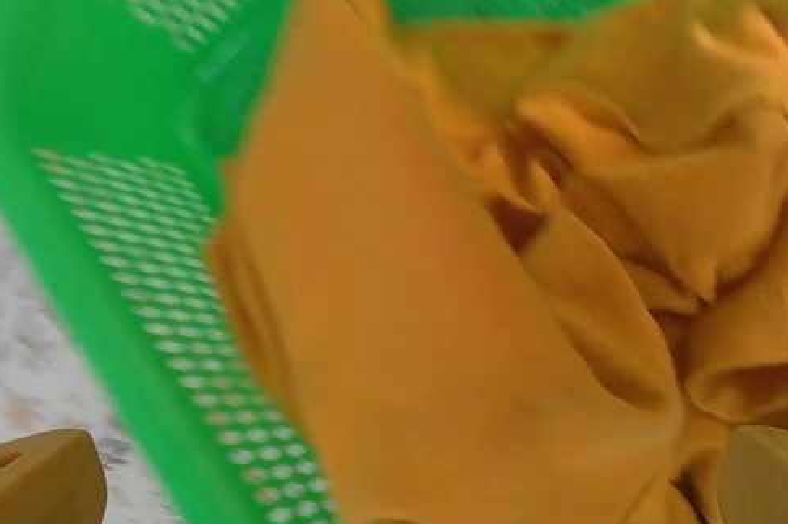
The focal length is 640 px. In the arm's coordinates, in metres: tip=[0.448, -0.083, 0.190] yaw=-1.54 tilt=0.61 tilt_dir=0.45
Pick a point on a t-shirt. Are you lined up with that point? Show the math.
T-shirt: pixel (536, 298)
Where the gripper would land if it went straight down: (481, 395)
Gap right in the picture: about 0.014 m
Gap up in the picture: about 0.024 m
Picture right, in the arm's axes = (cos(yaw), sin(yaw)) = (cos(-1.54), sin(-1.54)) = (0.031, -1.000)
Picture up, in the arm's axes = (-sin(yaw), cos(yaw)) = (1.000, 0.031)
Move = gap right * picture right + gap up * picture up = 0.014 * (0.031, -1.000) + 0.024 * (1.000, 0.031) = (0.024, -0.013) m
New position = tip + move = (0.448, -0.083) + (0.024, -0.013) = (0.472, -0.096) m
Length of the move = sqrt(0.024^2 + (-0.013)^2) = 0.027 m
Lined up (within 0.02 m)? 0.027 >= 0.02, so no
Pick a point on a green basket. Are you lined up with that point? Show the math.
Green basket: pixel (101, 55)
Where the gripper would land if it went straight down: (481, 395)
Gap right in the picture: about -0.161 m
Gap up in the picture: about 0.120 m
Picture right, in the arm's axes = (cos(yaw), sin(yaw)) = (cos(-1.54), sin(-1.54)) = (0.031, -1.000)
Picture up, in the arm's axes = (-sin(yaw), cos(yaw)) = (1.000, 0.031)
Move = gap right * picture right + gap up * picture up = -0.161 * (0.031, -1.000) + 0.120 * (1.000, 0.031) = (0.115, 0.165) m
New position = tip + move = (0.448, -0.083) + (0.115, 0.165) = (0.563, 0.082) m
Length of the move = sqrt(0.115^2 + 0.165^2) = 0.201 m
Lined up (within 0.02 m)? 0.201 >= 0.02, so no
